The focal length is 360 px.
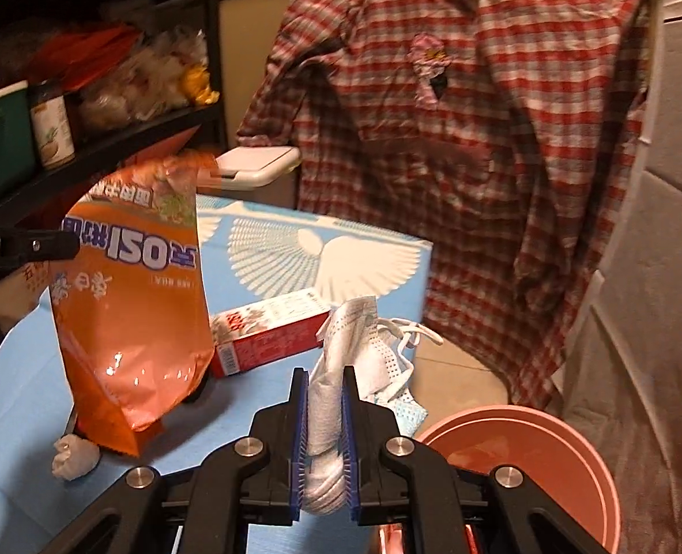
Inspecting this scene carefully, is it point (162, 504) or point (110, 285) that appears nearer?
point (162, 504)

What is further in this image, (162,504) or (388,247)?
(388,247)

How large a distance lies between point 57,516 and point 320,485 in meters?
0.247

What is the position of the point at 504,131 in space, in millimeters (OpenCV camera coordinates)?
(276, -248, 518)

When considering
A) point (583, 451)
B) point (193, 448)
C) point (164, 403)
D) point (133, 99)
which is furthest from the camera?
point (133, 99)

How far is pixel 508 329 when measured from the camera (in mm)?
651

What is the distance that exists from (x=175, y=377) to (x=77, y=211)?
0.428ft

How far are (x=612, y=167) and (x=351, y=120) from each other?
54.5 centimetres

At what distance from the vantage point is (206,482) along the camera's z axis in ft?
0.194

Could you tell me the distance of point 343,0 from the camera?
608 mm

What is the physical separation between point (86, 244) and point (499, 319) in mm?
692

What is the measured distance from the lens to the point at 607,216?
0.380 metres

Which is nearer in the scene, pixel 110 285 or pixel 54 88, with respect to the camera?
pixel 110 285

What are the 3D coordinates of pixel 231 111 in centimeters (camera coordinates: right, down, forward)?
(-28.4, -44.2, 83.6)

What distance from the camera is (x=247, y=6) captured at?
663mm

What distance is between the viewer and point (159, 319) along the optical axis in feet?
0.707

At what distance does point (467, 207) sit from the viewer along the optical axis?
0.619 meters

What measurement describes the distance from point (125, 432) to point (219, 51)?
890 mm

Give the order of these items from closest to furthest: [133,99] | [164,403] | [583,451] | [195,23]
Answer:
[164,403]
[583,451]
[133,99]
[195,23]

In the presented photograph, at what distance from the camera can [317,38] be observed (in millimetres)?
642

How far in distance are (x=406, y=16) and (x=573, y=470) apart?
783 millimetres

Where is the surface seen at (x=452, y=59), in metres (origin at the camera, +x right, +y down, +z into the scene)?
(0.202, -0.390, 0.524)

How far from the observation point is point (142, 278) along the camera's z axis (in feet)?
0.669
